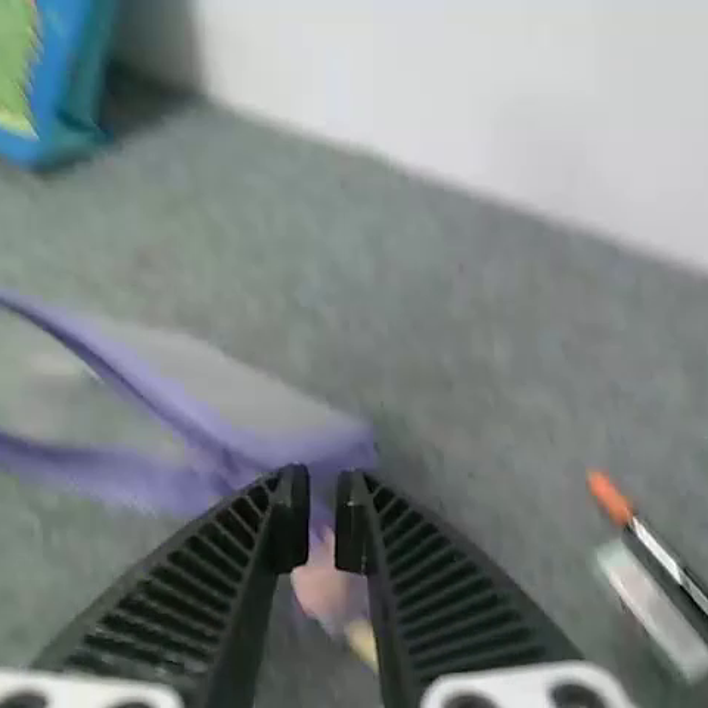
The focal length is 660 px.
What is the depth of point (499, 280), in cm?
44.6
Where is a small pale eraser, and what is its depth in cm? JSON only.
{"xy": [685, 652], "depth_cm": 28.4}
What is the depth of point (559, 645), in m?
0.080
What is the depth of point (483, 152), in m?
0.488
